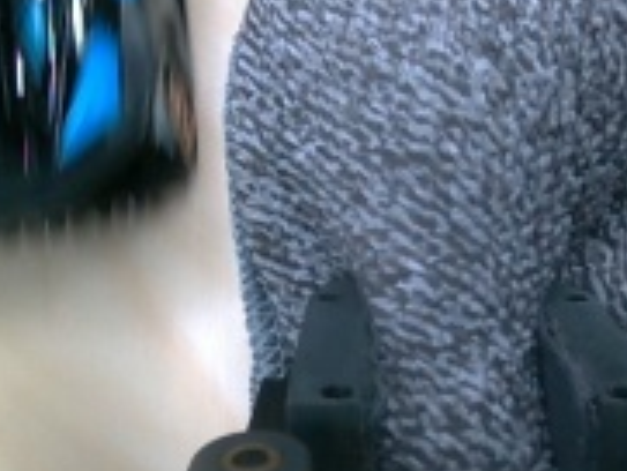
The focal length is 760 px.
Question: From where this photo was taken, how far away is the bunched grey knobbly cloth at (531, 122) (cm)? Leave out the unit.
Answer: 8.3

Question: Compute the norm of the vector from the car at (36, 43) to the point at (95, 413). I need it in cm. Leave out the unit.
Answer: 7.8

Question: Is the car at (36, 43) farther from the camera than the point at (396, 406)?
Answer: yes

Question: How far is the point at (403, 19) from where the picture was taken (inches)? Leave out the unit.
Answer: 3.6

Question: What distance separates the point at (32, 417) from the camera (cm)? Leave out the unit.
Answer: 16.0

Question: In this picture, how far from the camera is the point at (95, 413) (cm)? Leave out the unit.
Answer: 15.8

